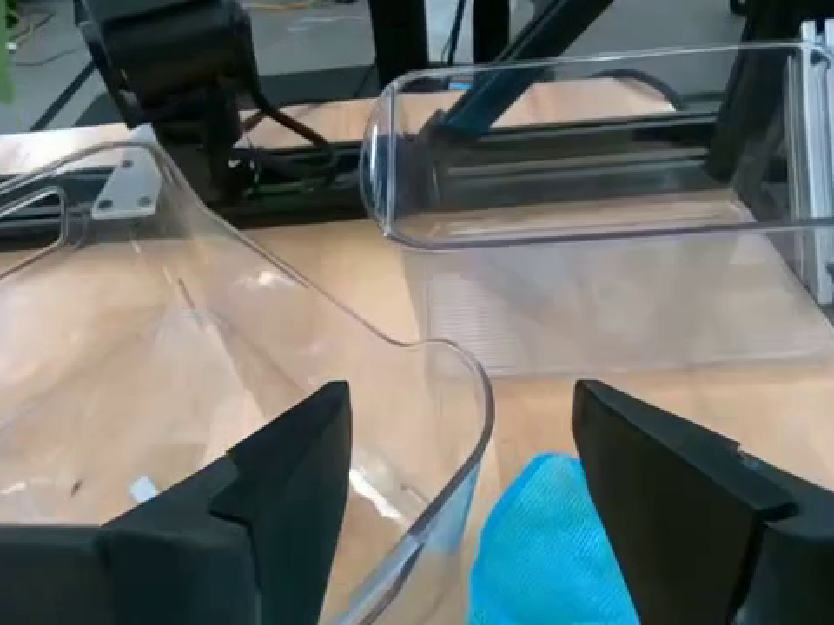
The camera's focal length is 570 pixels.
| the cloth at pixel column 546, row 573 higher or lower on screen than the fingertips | lower |
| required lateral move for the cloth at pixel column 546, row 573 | right |
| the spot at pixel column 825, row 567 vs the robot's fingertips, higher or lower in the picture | lower |
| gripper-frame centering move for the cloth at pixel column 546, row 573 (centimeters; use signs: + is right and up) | [4.1, -10.8] |
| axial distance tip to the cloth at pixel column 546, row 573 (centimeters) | 7.0 |
